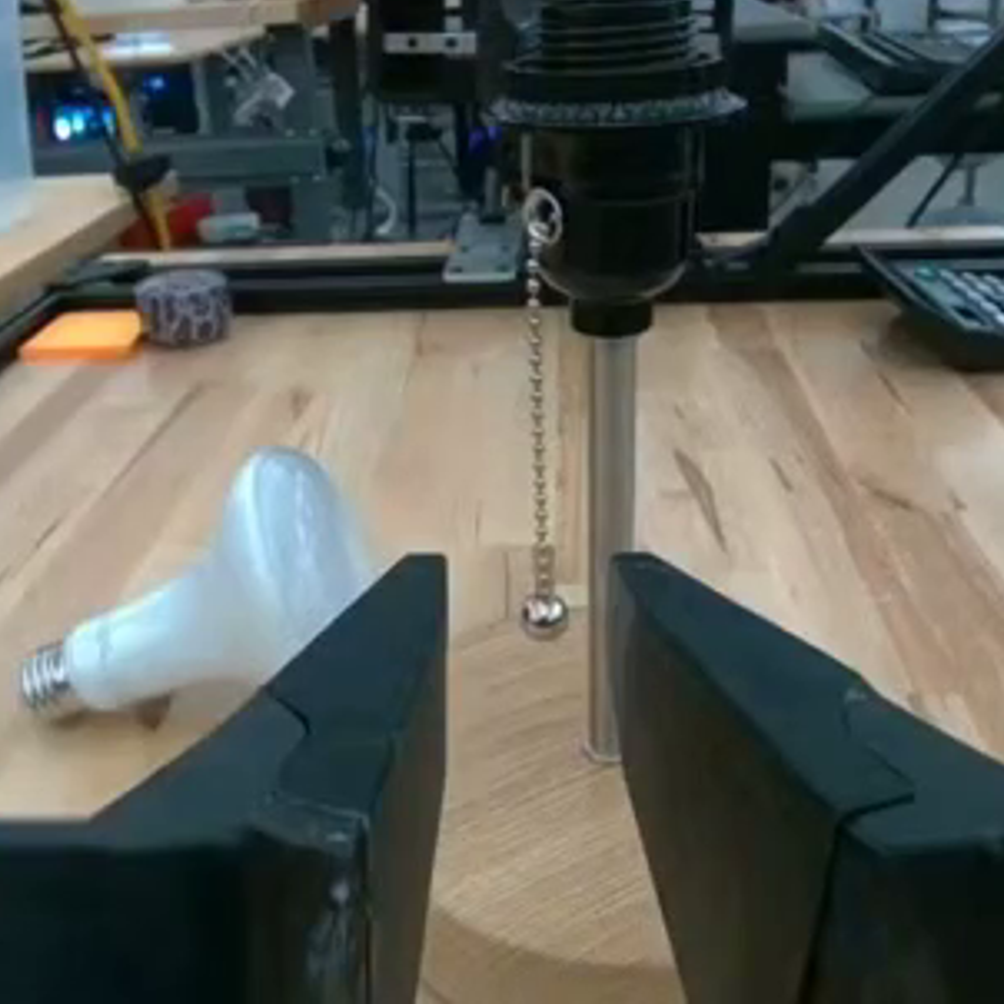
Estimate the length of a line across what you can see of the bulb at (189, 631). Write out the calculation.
Real span ~ 11.2 cm
Edges: (103, 710), (339, 495)
Apparent span = sqrt((339 - 103)**2 + (710 - 495)**2) = 319 px
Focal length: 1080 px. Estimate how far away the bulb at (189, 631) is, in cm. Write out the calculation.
Depth = focal length * real span / apparent span = 1080 * 11.2 / 319 = 37.9 cm
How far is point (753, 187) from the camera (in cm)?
118.1
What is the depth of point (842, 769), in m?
0.06
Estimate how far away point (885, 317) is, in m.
0.70
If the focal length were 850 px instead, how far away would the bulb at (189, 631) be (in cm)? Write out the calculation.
Depth = focal length * real span / apparent span = 850 * 11.2 / 319 = 29.8 cm
